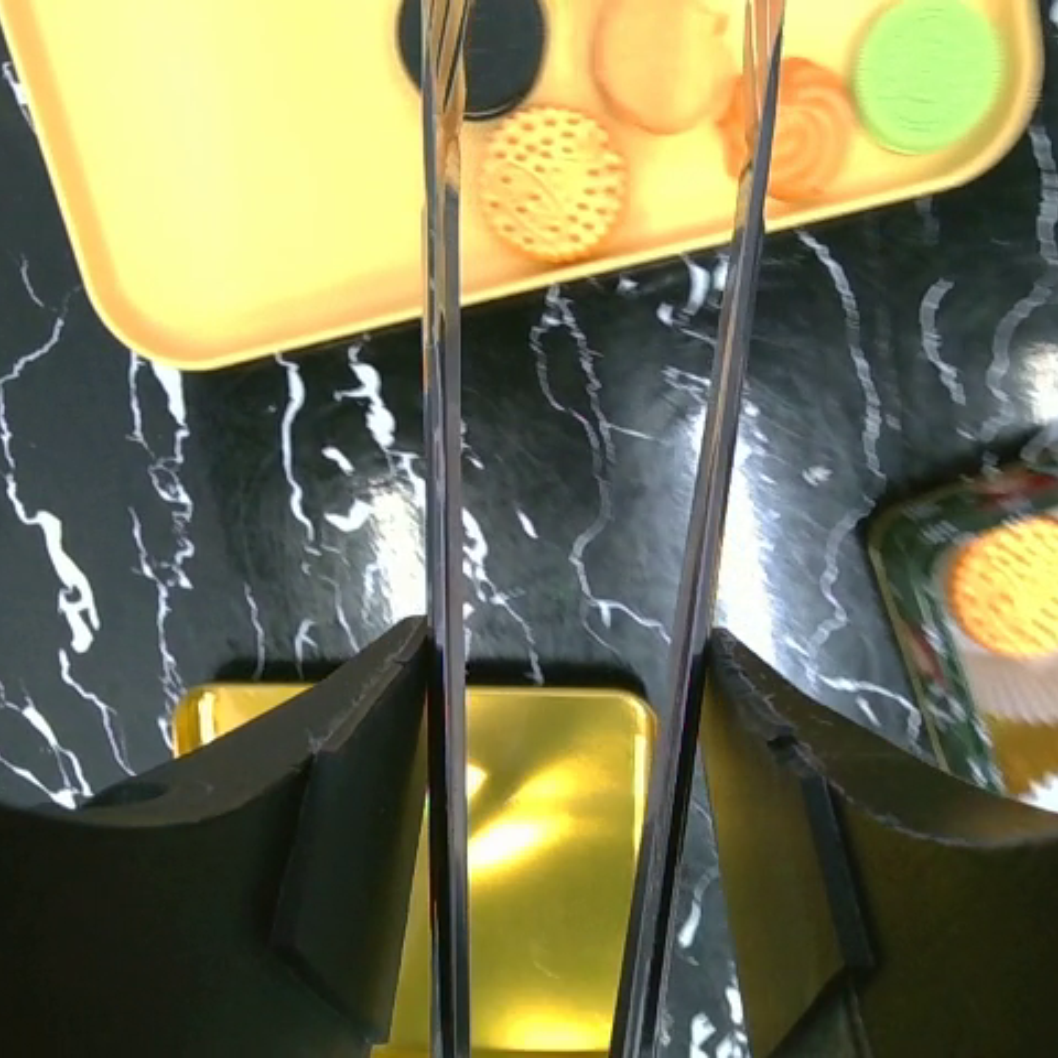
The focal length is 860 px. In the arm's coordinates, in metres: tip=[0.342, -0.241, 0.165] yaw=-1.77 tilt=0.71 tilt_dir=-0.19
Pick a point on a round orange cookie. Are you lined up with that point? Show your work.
Round orange cookie: pixel (556, 170)
Where the gripper would land if it went straight down: (578, 525)
Gap right in the picture: about -0.008 m
Gap up in the picture: about 0.114 m
Picture right, in the arm's axes = (cos(yaw), sin(yaw)) = (cos(-1.77), sin(-1.77)) = (-0.198, -0.980)
Picture up, in the arm's axes = (-sin(yaw), cos(yaw)) = (0.980, -0.198)
Move = gap right * picture right + gap up * picture up = -0.008 * (-0.198, -0.980) + 0.114 * (0.980, -0.198) = (0.113, -0.015) m
New position = tip + move = (0.342, -0.241) + (0.113, -0.015) = (0.455, -0.256) m
Distance to move = sqrt(0.113^2 + (-0.015)^2) = 0.114 m
Lined up (within 0.02 m)? 0.114 >= 0.02, so no
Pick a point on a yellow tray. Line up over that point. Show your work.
Yellow tray: pixel (560, 759)
Where the gripper would land if it went straight down: (578, 525)
Gap right in the picture: about -0.006 m
Gap up in the picture: about -0.087 m
Picture right, in the arm's axes = (cos(yaw), sin(yaw)) = (cos(-1.77), sin(-1.77)) = (-0.198, -0.980)
Picture up, in the arm's axes = (-sin(yaw), cos(yaw)) = (0.980, -0.198)
Move = gap right * picture right + gap up * picture up = -0.006 * (-0.198, -0.980) + (-0.087) * (0.980, -0.198) = (-0.084, 0.023) m
New position = tip + move = (0.342, -0.241) + (-0.084, 0.023) = (0.258, -0.218) m
Distance to move = sqrt((-0.084)^2 + 0.023^2) = 0.087 m
Lined up already (within 0.02 m)? 0.087 >= 0.02, so no
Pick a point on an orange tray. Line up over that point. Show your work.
Orange tray: pixel (232, 142)
Where the gripper would land if it went straight down: (578, 525)
Gap right in the picture: about -0.114 m
Gap up in the picture: about 0.126 m
Picture right, in the arm's axes = (cos(yaw), sin(yaw)) = (cos(-1.77), sin(-1.77)) = (-0.198, -0.980)
Picture up, in the arm's axes = (-sin(yaw), cos(yaw)) = (0.980, -0.198)
Move = gap right * picture right + gap up * picture up = -0.114 * (-0.198, -0.980) + 0.126 * (0.980, -0.198) = (0.146, 0.087) m
New position = tip + move = (0.342, -0.241) + (0.146, 0.087) = (0.488, -0.154) m
Distance to move = sqrt(0.146^2 + 0.087^2) = 0.170 m
Lined up already (within 0.02 m)? 0.170 >= 0.02, so no
